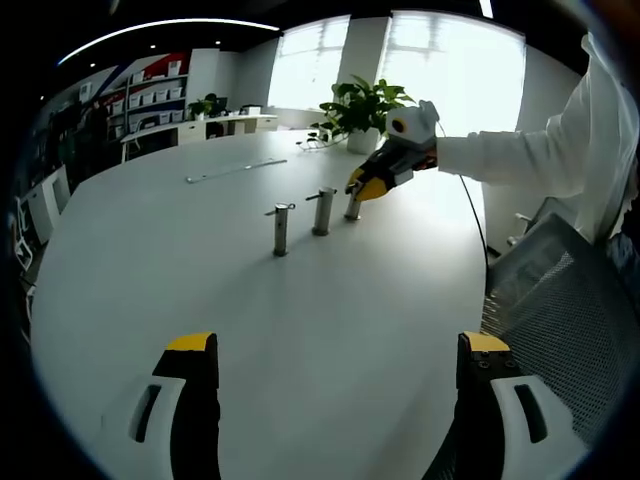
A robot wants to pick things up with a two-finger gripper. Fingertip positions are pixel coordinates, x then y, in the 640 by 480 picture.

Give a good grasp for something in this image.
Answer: [[272, 224], [288, 238]]

